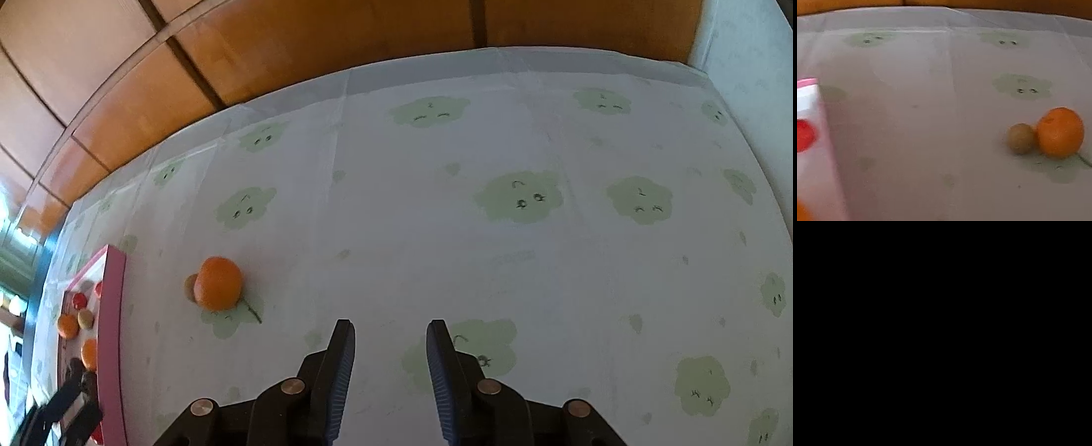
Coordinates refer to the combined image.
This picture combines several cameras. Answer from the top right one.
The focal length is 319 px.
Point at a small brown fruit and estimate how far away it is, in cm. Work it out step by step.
Pixel: (1021, 138)
Edge pixels: (1021, 123), (1021, 155)
Size in pixels = 155 - 123 = 32 px
True size ≈ 2.5 cm
Distance from the camera = focal length × true size / size in pixels = 319 × 2.5 / 32 = 24.9 cm
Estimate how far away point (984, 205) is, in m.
0.220
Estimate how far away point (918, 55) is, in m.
0.337
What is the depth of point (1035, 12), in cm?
46.0
